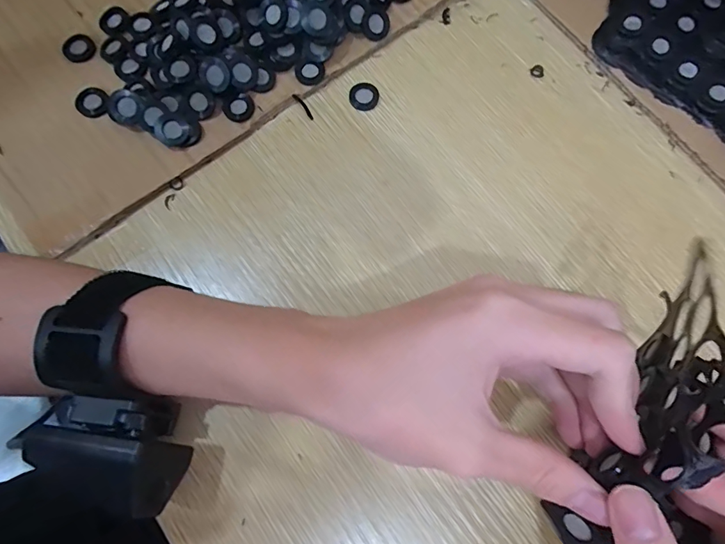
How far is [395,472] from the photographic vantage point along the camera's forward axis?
219mm

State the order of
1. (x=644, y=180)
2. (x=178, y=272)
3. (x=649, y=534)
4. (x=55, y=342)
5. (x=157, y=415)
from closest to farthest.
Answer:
(x=649, y=534)
(x=55, y=342)
(x=157, y=415)
(x=178, y=272)
(x=644, y=180)

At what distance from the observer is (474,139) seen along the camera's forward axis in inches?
10.64

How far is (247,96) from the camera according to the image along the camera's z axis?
0.263 m

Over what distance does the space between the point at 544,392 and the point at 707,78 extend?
8.97 inches

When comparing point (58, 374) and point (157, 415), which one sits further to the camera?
point (157, 415)

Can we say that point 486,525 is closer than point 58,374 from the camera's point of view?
No

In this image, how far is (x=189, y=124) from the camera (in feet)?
0.846

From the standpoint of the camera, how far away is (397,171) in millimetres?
261

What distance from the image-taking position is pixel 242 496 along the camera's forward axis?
0.215 m

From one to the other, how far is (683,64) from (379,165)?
0.198 metres

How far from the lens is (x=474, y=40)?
28.9cm

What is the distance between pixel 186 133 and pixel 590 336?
0.772 feet

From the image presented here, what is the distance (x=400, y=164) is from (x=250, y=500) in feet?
0.658

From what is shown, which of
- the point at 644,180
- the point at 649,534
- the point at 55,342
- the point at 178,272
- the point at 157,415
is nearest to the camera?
the point at 649,534

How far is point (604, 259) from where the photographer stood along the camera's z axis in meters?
0.251

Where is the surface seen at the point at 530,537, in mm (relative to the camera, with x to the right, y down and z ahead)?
(83, 131, 213)

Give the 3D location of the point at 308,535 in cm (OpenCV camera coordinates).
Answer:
(-2.6, 12.9, 21.2)

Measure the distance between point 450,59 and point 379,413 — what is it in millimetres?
237

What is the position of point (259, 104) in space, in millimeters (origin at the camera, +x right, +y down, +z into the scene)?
(-62, -102, 264)

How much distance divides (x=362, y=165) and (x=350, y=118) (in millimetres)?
34

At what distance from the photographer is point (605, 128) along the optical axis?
10.70 inches

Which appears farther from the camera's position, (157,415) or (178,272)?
(178,272)
